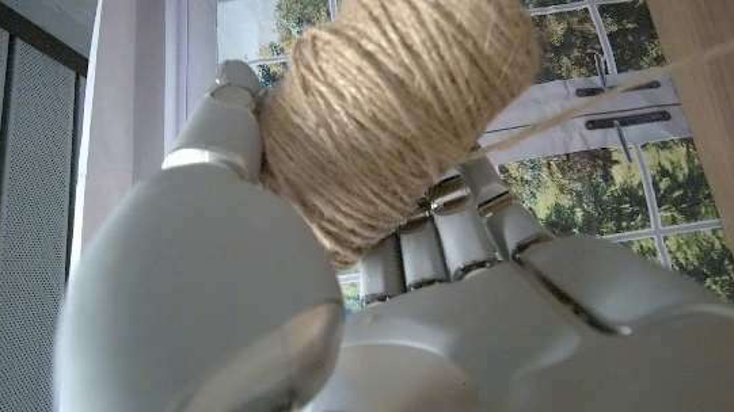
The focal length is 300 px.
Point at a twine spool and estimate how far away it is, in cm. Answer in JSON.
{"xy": [403, 76], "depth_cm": 8.2}
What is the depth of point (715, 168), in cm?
40.2
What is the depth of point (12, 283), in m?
0.850
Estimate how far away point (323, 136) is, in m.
0.088
